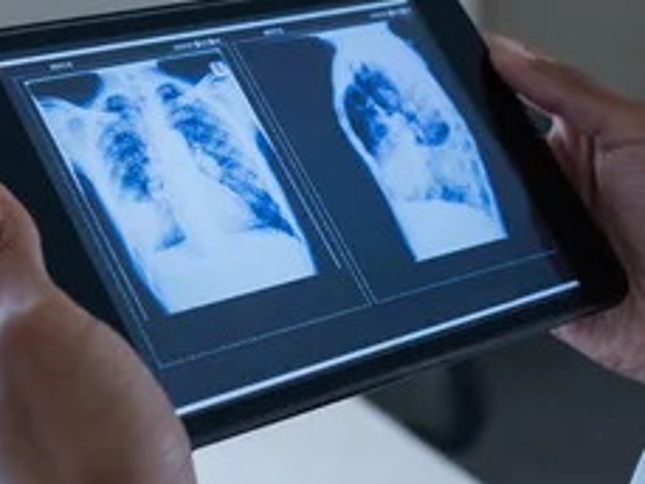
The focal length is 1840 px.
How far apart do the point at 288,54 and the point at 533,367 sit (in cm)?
281

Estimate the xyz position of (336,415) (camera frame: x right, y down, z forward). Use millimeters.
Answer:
(13, 151, 1608)

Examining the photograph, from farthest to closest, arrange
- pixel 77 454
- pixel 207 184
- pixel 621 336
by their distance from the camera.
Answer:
pixel 621 336 > pixel 207 184 > pixel 77 454

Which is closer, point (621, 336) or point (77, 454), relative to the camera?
point (77, 454)

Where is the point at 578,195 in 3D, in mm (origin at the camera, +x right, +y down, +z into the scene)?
(147, -27, 1051)

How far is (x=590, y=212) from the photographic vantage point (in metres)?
1.07

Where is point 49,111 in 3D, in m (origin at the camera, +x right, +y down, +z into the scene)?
(-0.13, -0.06, 0.88)

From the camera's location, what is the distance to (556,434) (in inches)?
133

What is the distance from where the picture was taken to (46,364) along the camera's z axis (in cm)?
77

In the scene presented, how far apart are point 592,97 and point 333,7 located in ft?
0.58

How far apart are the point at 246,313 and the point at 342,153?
0.39ft

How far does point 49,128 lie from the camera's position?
2.87 feet

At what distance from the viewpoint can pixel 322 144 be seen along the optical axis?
0.96m

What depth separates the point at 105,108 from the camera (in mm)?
901

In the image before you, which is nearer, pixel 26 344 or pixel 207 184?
pixel 26 344

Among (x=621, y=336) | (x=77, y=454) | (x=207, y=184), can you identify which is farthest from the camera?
(x=621, y=336)

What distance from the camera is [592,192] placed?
1100mm

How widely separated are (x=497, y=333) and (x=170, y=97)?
210mm

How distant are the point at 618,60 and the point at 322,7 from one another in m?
3.05

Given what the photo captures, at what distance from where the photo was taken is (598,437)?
11.0 ft

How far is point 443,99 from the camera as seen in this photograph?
1022 mm

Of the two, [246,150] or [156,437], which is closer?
[156,437]

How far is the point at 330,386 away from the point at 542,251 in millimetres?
180
